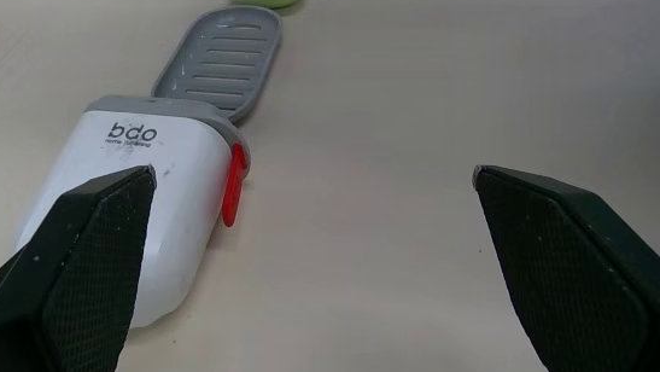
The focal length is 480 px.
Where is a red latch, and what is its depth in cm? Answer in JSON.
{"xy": [232, 197], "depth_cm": 18.1}
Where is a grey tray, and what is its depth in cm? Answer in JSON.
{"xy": [218, 65], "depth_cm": 26.1}
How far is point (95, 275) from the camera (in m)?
0.071
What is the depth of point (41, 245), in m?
0.066
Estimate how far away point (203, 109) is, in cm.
18.7
